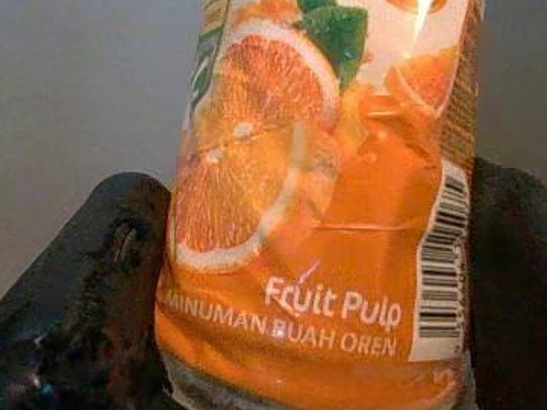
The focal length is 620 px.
<question>How far off is the spot at [446, 247] from whoever took this picture in cm? No need to be exact. Leave out the unit.</question>
<answer>8</answer>
<question>How far does the spot at [385, 83] lie from the point of view of this shot in cm? No need to be exact. Leave out the unit.</question>
<answer>8</answer>
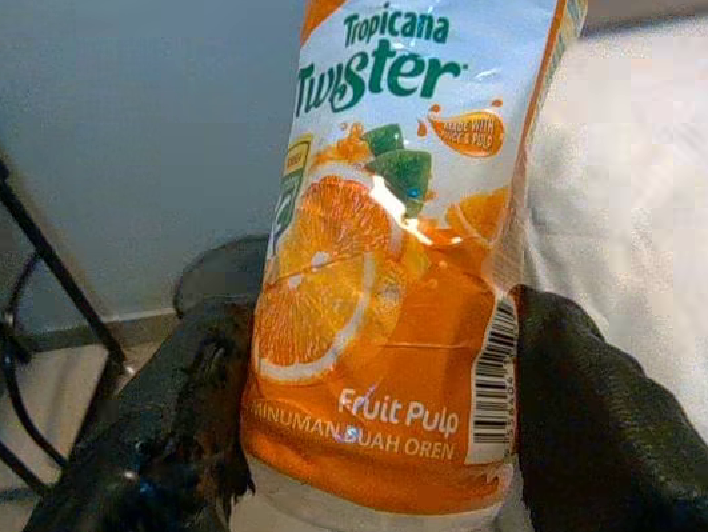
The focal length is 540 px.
<question>How far off is the spot at [268, 402] from whoever took this picture in cm? No need to be exact. Leave out the unit.</question>
<answer>8</answer>
<question>How far does the spot at [655, 268] lie from the point of view of this shot in cm? No need to be exact. Leave out the unit.</question>
<answer>38</answer>
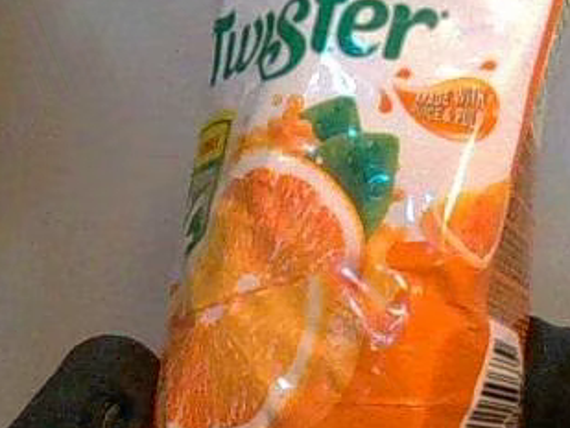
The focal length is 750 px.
<question>How far off is the spot at [410, 272] from whoever took this picture in cm? No need to be exact. Leave out the unit.</question>
<answer>8</answer>
<question>How far does the spot at [113, 406] lie from the point of view of this shot in cm? No need to be exact. Leave out the unit.</question>
<answer>8</answer>
